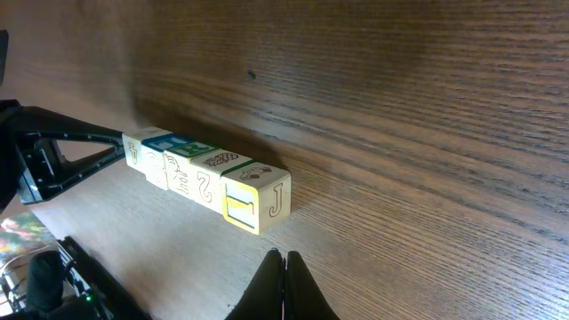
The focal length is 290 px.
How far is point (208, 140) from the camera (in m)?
0.217
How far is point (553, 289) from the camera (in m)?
0.110
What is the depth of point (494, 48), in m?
0.102
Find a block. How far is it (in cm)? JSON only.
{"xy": [258, 185], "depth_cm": 15.6}
